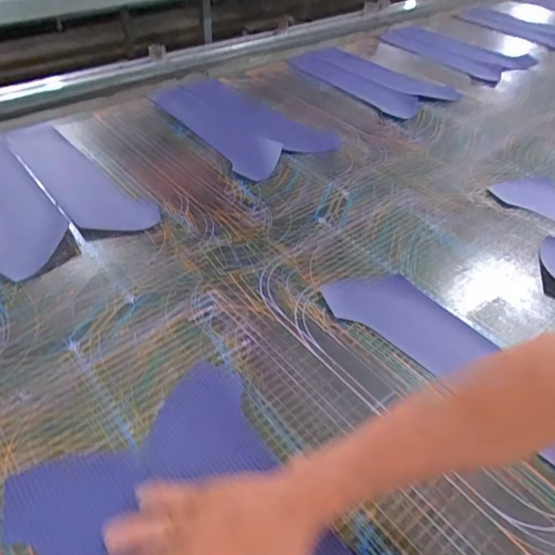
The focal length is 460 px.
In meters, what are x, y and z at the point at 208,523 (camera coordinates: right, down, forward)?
(-0.055, 0.198, 0.370)

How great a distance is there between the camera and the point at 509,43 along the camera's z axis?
4.070 feet

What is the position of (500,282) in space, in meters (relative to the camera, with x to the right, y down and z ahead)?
(0.288, 0.007, 0.602)

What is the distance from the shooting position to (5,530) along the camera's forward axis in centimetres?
37.5

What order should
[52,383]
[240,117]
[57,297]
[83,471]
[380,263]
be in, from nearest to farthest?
[83,471] < [52,383] < [57,297] < [380,263] < [240,117]

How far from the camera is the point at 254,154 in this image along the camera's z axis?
0.858 metres

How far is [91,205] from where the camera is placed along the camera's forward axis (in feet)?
2.231

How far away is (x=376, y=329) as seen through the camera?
54.6cm

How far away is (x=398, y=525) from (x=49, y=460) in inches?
12.42

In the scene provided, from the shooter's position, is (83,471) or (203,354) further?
(203,354)

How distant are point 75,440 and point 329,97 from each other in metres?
0.839

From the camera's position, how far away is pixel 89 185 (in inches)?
27.99

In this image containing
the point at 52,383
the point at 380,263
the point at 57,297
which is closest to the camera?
the point at 52,383

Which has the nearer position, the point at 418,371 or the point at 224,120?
the point at 418,371

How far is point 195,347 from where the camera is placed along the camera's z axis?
20.41 inches

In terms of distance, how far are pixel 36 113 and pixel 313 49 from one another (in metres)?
0.701

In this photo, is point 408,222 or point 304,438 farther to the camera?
point 408,222

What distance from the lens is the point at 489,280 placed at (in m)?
0.604

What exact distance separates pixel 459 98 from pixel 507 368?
0.795m

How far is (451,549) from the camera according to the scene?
38.3 centimetres

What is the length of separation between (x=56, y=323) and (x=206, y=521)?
11.60 inches

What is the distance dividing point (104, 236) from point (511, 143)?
717 millimetres

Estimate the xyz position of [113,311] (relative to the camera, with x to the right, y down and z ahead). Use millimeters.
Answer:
(-196, 41, 549)
